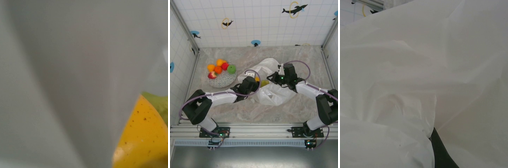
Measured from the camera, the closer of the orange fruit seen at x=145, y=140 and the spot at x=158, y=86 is the orange fruit seen at x=145, y=140.
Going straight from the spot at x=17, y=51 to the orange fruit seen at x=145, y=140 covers 31.5 cm.
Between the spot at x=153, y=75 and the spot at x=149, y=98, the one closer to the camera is the spot at x=149, y=98.
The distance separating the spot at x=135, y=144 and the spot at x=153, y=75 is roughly 30.3 cm.
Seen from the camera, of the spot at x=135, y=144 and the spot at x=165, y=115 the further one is the spot at x=165, y=115.
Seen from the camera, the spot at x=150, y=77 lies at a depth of 33.6 cm.
